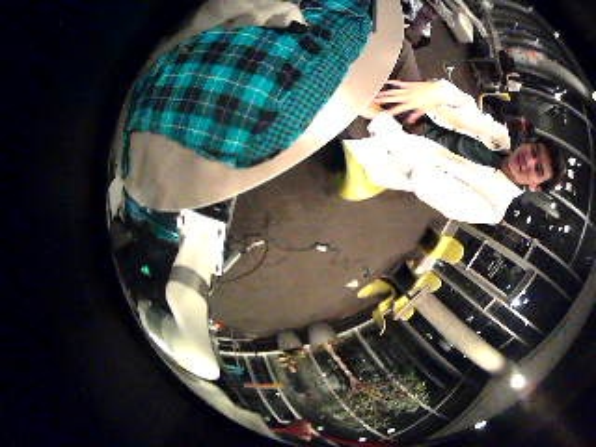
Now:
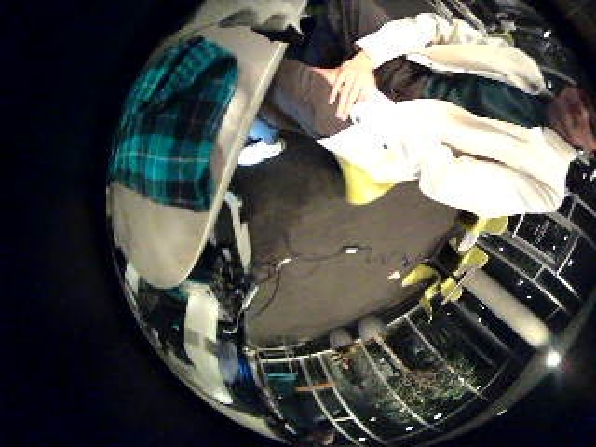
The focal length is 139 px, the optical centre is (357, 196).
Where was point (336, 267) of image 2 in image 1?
[303, 262]
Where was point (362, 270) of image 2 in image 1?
[325, 271]
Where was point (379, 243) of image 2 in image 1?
[347, 247]
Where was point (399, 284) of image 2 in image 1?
[355, 293]
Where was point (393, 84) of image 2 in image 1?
[404, 122]
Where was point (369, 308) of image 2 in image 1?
[323, 314]
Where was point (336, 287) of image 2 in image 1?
[297, 283]
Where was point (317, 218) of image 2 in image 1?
[301, 209]
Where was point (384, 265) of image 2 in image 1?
[346, 271]
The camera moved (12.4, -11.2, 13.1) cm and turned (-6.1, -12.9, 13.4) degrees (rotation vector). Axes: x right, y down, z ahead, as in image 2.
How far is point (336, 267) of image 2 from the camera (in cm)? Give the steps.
In image 1: (303, 262)
Lens distortion: too large to triangulate
Depth ≈ 129.0 cm
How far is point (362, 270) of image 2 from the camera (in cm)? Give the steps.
In image 1: (325, 271)
Lens distortion: too large to triangulate
Depth ≈ 148.4 cm
